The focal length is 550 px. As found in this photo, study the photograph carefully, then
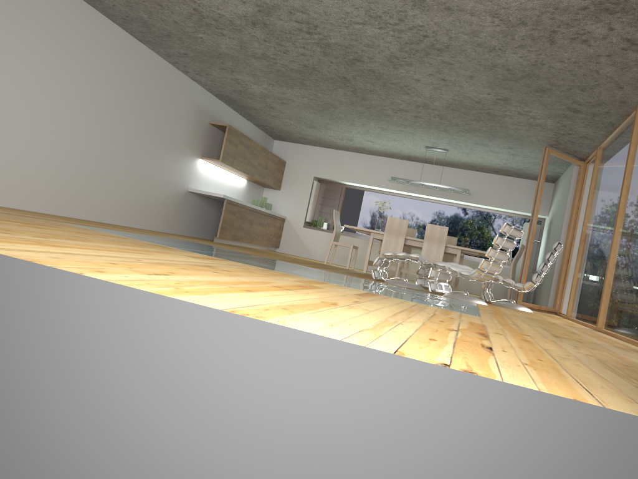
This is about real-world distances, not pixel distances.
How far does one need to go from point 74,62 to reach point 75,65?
0.04 metres

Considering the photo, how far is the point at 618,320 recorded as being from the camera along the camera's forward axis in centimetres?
518

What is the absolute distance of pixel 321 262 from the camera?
1044cm

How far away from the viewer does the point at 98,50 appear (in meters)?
6.64

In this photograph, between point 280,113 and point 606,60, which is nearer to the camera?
point 606,60

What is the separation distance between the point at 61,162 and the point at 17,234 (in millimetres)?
4006

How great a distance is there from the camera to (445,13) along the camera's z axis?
4761 mm

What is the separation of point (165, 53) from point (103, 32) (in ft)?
3.61

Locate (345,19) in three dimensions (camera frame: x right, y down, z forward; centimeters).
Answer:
(25, -195, 531)

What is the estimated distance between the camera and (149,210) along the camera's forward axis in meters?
8.29

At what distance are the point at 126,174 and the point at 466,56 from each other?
4.72m

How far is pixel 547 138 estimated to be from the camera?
7.88 meters

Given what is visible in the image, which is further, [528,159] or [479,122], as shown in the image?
[528,159]

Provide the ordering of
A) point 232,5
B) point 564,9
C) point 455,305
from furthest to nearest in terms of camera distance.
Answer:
point 232,5 → point 455,305 → point 564,9

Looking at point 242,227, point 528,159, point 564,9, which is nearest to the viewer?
point 564,9

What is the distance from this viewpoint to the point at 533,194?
1092cm

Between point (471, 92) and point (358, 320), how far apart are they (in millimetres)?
5170

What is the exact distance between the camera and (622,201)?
231 inches

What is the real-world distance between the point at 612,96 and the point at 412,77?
7.05 ft

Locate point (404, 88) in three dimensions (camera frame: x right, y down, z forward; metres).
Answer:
(1.08, -1.70, 6.98)

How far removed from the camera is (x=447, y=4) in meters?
4.60

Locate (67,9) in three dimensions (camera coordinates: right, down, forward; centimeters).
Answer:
(-276, -234, 607)

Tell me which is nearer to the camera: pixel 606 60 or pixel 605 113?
pixel 606 60
